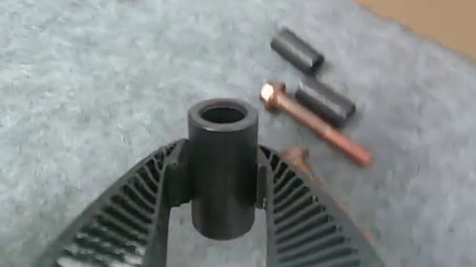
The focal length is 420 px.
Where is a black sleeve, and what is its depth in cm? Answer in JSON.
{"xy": [223, 166], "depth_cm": 11.2}
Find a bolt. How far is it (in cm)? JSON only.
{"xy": [314, 124], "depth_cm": 25.2}
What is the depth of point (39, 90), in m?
0.289
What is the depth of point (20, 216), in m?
0.240
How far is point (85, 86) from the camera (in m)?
0.289
